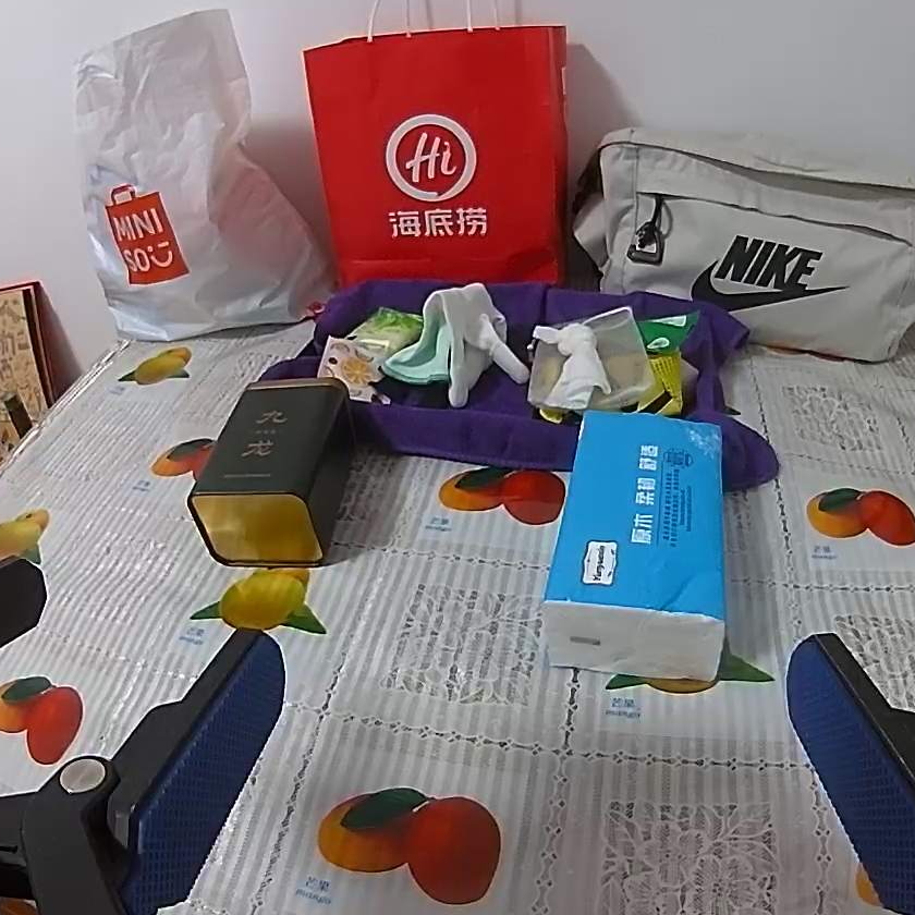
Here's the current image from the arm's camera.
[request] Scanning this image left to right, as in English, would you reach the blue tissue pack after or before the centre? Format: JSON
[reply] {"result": "after"}
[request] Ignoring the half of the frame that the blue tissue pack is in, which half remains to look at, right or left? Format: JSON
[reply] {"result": "left"}
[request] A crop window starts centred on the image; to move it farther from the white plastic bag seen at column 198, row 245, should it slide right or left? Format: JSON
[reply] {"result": "right"}
